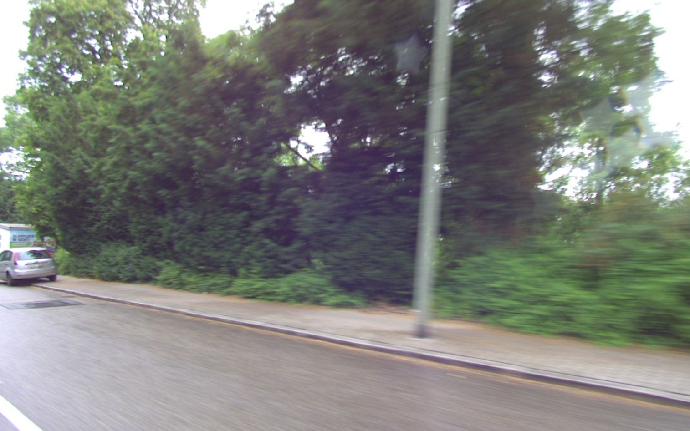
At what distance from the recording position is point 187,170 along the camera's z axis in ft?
43.5

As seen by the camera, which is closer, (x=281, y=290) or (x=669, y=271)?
(x=669, y=271)

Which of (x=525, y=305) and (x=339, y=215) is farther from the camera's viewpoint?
(x=339, y=215)

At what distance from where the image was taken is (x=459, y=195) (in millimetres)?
8891

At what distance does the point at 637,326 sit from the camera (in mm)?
6443

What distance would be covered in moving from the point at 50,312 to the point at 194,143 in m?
5.20

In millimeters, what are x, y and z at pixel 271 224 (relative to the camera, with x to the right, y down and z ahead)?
(-1899, 222, 11649)

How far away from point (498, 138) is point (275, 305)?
6100 mm

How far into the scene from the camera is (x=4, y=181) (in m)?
49.9

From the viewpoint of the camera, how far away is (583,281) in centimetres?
746

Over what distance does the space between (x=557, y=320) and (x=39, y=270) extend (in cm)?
1907

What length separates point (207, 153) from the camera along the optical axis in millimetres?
11733

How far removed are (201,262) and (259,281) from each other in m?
2.86

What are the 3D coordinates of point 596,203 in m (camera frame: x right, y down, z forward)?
(4.82, -0.22, 8.82)

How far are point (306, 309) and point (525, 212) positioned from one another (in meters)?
5.03

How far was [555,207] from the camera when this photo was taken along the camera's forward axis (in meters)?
9.59

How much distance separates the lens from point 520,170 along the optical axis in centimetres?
893

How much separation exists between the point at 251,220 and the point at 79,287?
8.53m

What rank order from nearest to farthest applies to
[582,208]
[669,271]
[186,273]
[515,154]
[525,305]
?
[669,271], [525,305], [515,154], [582,208], [186,273]

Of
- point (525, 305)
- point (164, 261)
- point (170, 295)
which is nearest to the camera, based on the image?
point (525, 305)

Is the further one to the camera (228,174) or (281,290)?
(228,174)

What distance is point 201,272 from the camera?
1403 centimetres

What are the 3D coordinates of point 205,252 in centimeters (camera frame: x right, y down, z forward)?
(-415, 108, 1341)
